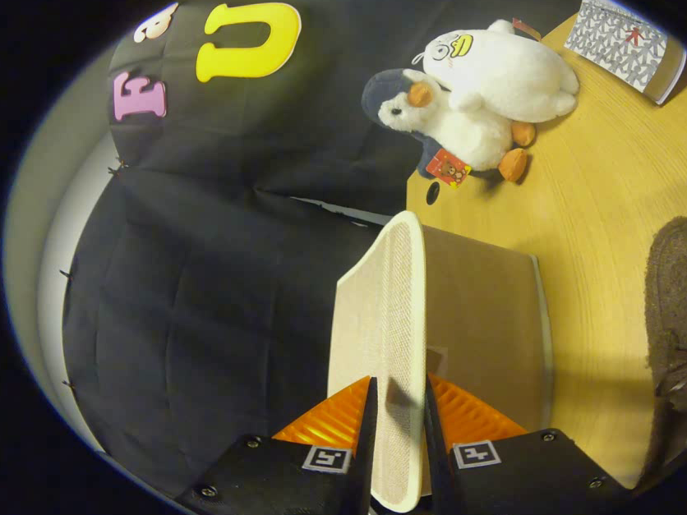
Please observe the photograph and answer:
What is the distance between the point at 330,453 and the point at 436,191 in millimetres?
521

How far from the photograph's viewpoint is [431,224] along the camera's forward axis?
49.6 centimetres

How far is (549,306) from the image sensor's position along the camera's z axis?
0.19 metres

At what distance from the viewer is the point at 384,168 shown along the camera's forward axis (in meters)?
0.81

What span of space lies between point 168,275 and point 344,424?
103.5 centimetres

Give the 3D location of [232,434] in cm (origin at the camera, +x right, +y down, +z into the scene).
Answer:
(-44.7, 70.0, 70.4)

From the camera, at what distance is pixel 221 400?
74.8 cm

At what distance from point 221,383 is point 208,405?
4.96 inches

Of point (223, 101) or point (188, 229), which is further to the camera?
point (188, 229)

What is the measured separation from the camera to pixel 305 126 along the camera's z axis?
68.6 cm

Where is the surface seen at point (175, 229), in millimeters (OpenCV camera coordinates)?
(-683, -132, 927)

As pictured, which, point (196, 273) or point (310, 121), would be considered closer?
point (310, 121)

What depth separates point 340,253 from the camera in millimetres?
982

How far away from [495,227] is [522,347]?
0.623 feet

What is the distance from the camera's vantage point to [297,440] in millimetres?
76

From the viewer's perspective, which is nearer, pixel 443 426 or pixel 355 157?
pixel 443 426

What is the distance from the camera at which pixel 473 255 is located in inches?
7.55
